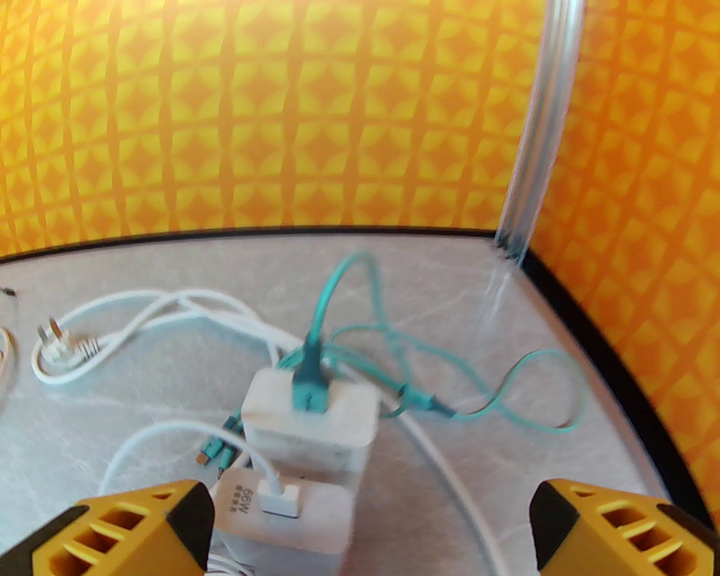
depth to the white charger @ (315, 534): 10.9 cm
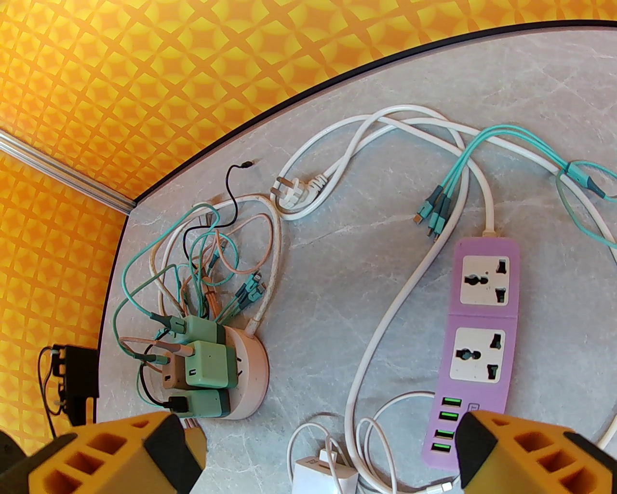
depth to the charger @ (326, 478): 20.4 cm
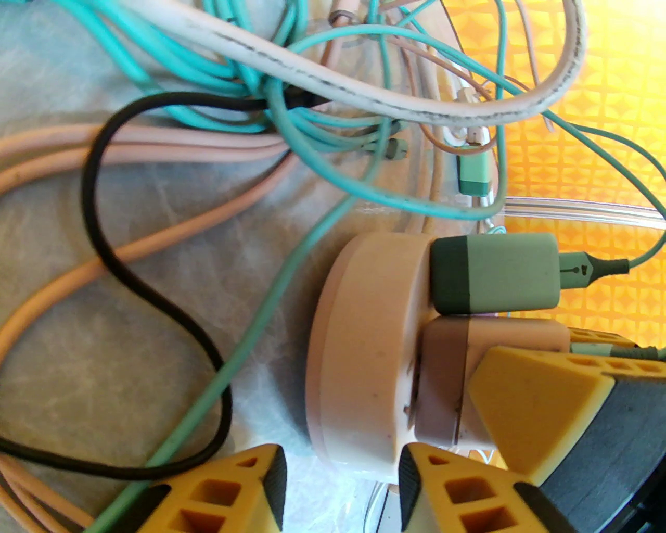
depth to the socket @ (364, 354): 9.1 cm
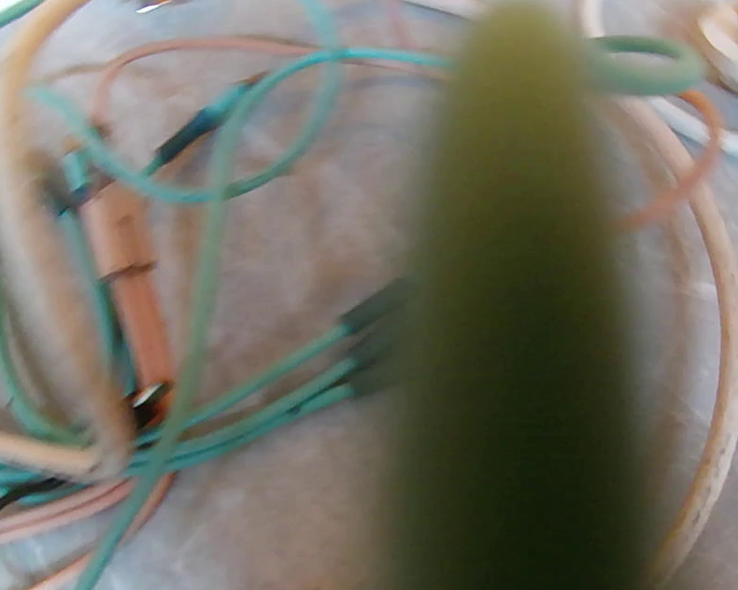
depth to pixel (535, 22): 18.3 cm
